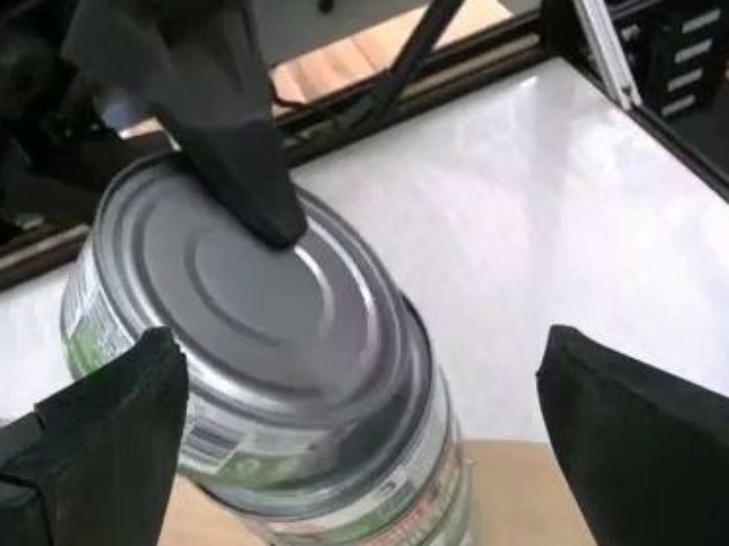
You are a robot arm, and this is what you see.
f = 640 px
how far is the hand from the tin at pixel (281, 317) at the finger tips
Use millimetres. 59 mm
